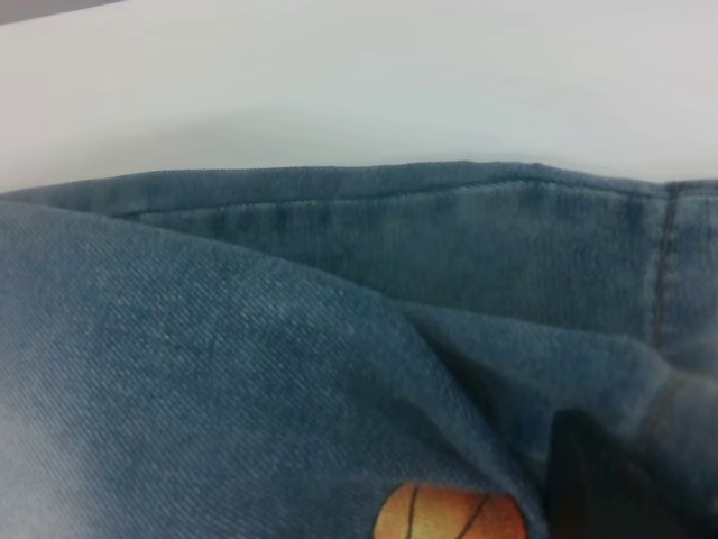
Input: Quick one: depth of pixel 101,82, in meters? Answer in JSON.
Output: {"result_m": 0.386}
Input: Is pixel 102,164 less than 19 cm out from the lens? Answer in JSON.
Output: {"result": false}
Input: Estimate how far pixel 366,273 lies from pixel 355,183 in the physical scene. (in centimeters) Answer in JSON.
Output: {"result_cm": 3.9}
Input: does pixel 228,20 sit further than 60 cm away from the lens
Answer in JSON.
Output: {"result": false}
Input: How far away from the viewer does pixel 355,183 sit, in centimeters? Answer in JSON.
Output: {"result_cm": 28.5}
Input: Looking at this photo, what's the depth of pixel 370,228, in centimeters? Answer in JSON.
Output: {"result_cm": 27.8}
